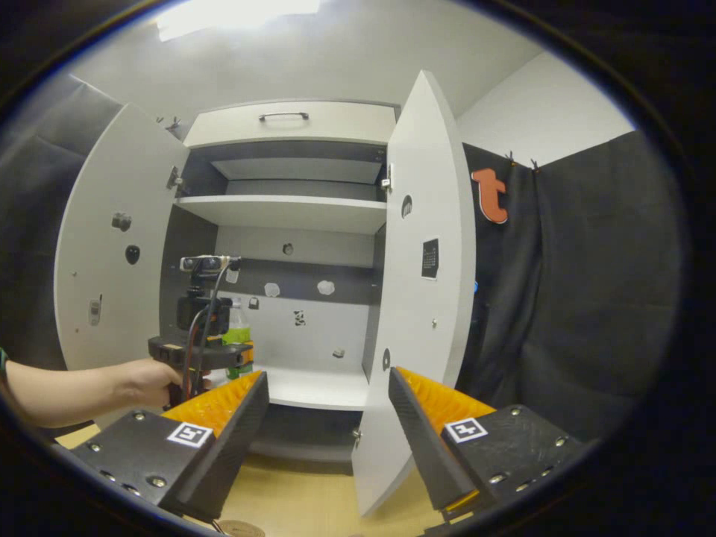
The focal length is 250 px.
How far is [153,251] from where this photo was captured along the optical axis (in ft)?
1.131

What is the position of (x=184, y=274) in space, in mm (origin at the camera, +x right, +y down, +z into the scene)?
(-437, 16, 492)

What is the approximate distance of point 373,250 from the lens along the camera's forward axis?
0.704 meters

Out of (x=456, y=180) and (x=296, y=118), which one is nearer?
(x=456, y=180)

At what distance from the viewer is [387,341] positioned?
36.0 cm

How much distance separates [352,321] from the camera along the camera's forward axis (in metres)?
0.698

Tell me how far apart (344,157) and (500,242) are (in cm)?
73.2

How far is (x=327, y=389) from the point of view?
1.671ft

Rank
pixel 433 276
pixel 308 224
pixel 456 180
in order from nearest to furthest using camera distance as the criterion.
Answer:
1. pixel 456 180
2. pixel 433 276
3. pixel 308 224

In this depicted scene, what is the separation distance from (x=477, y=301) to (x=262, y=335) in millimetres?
797

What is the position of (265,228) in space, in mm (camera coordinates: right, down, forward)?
(-279, -140, 678)

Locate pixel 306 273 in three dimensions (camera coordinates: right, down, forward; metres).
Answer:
(-0.150, 0.016, 0.690)

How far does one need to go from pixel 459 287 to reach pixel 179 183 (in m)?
0.558

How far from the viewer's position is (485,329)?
0.856 meters

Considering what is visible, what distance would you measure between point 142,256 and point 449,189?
50.1 cm

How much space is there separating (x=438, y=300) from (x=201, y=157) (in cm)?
64.9

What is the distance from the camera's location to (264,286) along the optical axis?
67.6 centimetres

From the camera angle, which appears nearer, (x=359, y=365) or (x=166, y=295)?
(x=166, y=295)

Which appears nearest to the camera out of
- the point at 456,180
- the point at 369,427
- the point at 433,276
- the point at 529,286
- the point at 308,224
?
the point at 456,180

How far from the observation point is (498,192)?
2.910 ft

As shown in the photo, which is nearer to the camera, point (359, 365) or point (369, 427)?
point (369, 427)

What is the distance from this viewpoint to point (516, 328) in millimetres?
859

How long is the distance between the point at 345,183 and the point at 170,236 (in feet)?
1.756
